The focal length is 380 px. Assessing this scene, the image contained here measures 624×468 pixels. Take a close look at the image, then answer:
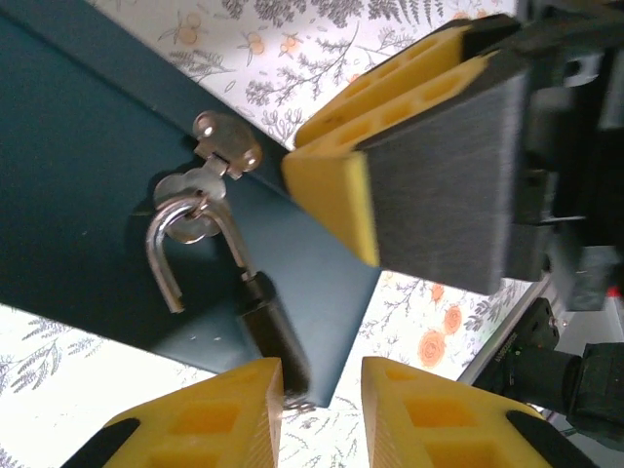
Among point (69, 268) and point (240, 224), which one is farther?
point (240, 224)

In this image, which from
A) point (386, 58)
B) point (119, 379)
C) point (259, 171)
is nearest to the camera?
point (259, 171)

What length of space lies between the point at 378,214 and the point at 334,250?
1.69 inches

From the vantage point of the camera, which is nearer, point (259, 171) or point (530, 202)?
point (530, 202)

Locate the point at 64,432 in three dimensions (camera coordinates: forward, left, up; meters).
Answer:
(0.197, 0.131, -0.104)

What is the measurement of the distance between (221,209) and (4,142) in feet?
0.172

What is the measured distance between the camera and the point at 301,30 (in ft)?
0.932

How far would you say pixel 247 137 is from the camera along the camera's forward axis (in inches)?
4.55

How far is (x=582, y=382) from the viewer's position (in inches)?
13.75

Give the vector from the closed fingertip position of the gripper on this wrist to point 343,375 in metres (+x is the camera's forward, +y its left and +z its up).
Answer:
(0.207, -0.021, -0.078)

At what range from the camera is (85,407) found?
7.97 inches

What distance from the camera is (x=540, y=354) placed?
0.403 meters

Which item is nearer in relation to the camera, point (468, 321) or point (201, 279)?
point (201, 279)

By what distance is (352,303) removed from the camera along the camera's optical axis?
14.4 centimetres

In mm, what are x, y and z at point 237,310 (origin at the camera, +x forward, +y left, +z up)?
(106, 22, -21)

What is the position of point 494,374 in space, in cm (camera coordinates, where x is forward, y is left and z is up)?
(41.1, -19.6, -15.3)

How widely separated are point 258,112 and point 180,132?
16.5 centimetres

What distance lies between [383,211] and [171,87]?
2.69 inches

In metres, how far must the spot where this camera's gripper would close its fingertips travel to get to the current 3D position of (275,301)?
0.023

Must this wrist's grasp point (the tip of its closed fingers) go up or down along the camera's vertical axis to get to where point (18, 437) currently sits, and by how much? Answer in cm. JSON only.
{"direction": "down", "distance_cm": 6.6}

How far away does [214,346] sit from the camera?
0.114m

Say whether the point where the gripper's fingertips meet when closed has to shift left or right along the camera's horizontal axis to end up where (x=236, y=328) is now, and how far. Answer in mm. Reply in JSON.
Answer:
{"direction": "left", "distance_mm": 26}

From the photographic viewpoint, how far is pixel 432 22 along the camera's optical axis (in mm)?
370

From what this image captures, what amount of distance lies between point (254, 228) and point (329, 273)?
0.109 ft

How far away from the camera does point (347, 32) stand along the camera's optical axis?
0.309 m

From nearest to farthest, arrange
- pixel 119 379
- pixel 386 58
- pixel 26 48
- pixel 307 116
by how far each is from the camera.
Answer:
pixel 26 48 < pixel 119 379 < pixel 307 116 < pixel 386 58
